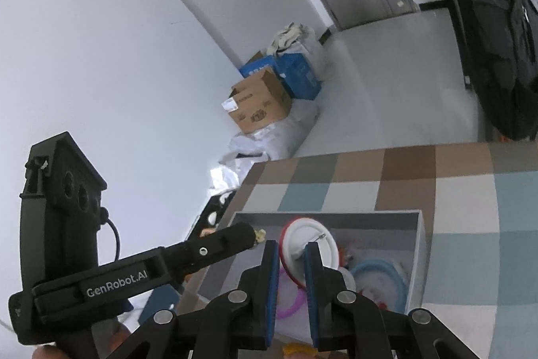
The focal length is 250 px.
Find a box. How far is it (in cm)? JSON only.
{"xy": [258, 102], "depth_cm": 109.3}
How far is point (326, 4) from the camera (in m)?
1.93
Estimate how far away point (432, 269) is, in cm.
16.9
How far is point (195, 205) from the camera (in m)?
1.10
